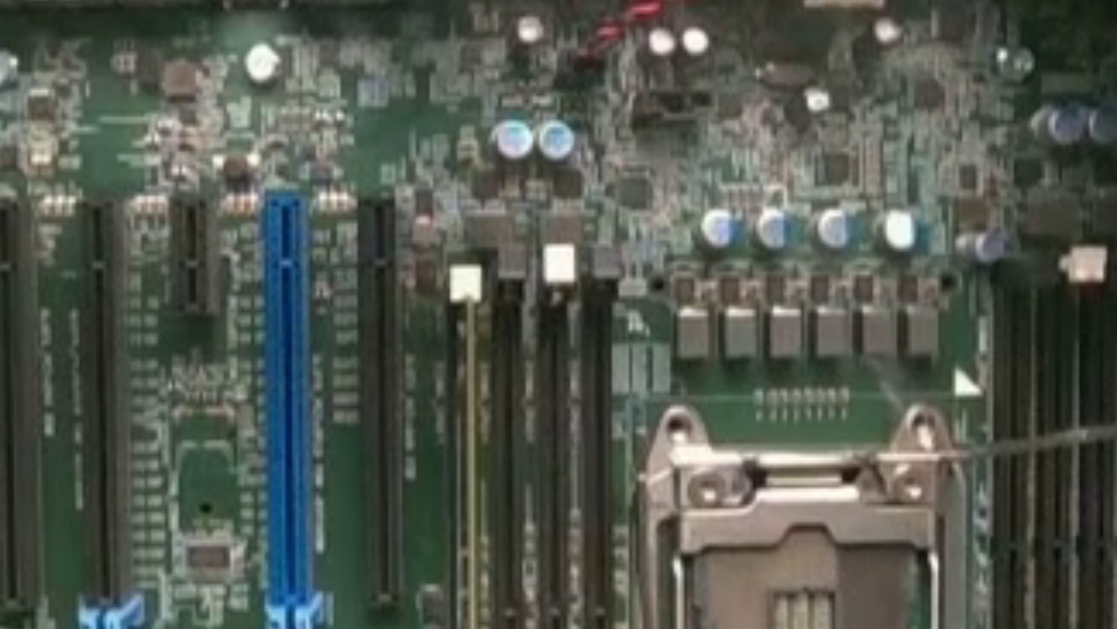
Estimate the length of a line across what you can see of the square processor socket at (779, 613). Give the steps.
Real size ≈ 6.8 cm
Edge pixels: (675, 613), (964, 613)
Size in the image = 964 − 675 = 289 px
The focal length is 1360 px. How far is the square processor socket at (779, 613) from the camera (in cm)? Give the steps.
Distance from the camera = focal length × real size / size in the image = 1360 × 6.8 / 289 = 32.0 cm
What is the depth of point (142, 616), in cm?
30.8
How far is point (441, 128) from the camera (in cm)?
30.8
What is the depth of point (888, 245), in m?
0.310
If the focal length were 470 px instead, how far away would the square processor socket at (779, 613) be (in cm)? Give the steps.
Distance from the camera = focal length × real size / size in the image = 470 × 6.8 / 289 = 11.1 cm
